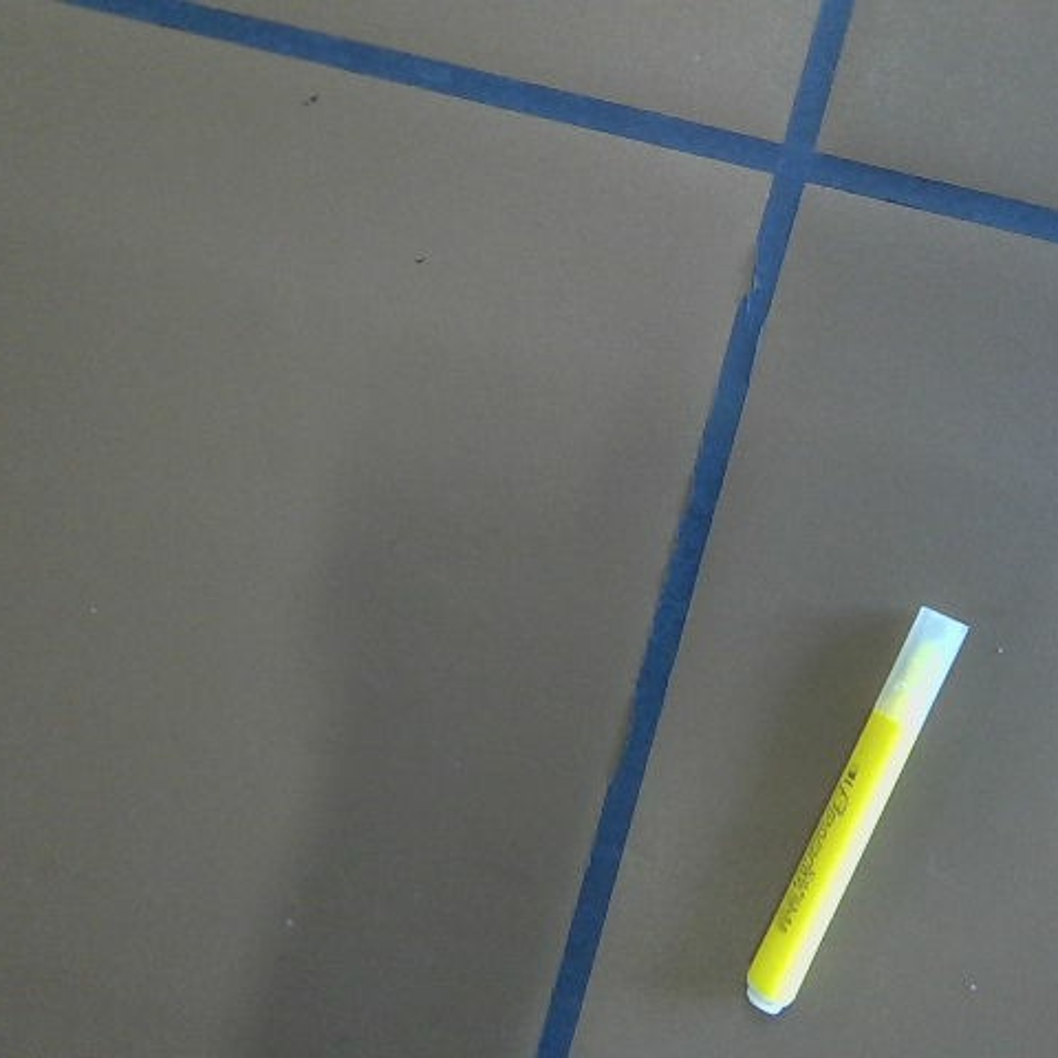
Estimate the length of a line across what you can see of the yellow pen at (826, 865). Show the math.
Physical size: about 13.4 cm
Opposite edges: (759, 1008), (944, 618)
Apparent size = sqrt((944 - 759)^2 + (1008 - 618)^2) = 432 px
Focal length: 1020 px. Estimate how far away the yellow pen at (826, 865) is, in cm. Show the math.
Distance = focal length * physical size / apparent size = 1020 * 13.4 / 432 = 31.6 cm
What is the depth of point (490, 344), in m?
0.330
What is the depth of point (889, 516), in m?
0.323
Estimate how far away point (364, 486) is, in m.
0.332
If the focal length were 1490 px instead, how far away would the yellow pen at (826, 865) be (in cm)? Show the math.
Distance = focal length * physical size / apparent size = 1490 * 13.4 / 432 = 46.2 cm
